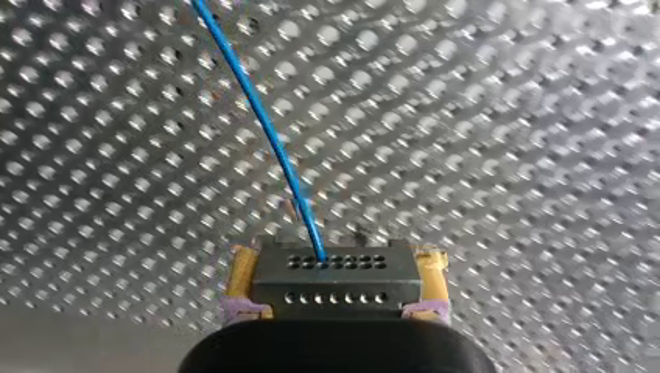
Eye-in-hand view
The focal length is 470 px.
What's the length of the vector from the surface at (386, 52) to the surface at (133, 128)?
152 millimeters.
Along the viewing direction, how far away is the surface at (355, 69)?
249 millimeters.
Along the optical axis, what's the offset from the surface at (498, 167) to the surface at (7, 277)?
63 millimeters.
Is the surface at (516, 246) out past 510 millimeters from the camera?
No.
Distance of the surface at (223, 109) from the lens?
266 millimeters.
